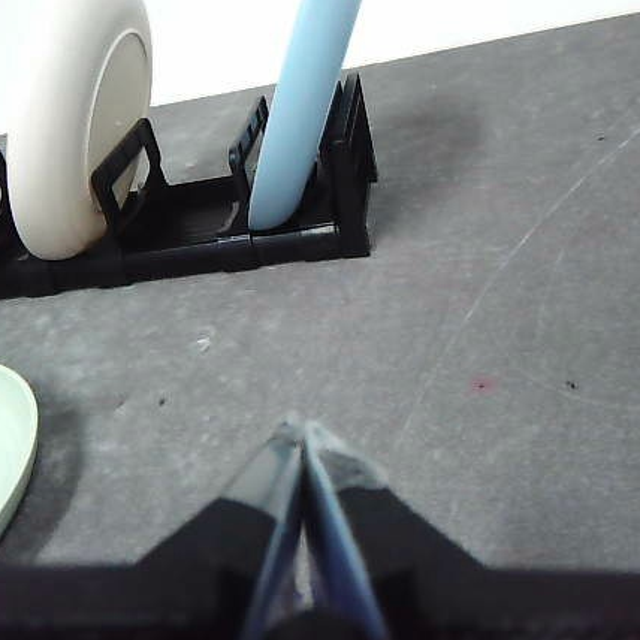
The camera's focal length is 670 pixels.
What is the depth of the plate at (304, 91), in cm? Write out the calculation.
Actual size ≈ 3.0 cm
Edge pixels: (278, 80), (332, 96)
Size in the image = √((332 - 278)² + (96 - 80)²) = 56 px
Depth = focal length · actual size / size in the image = 670 · 3.0 / 56 = 35.9 cm
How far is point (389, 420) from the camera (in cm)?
29.5
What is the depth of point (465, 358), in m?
0.317
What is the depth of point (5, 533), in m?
0.295
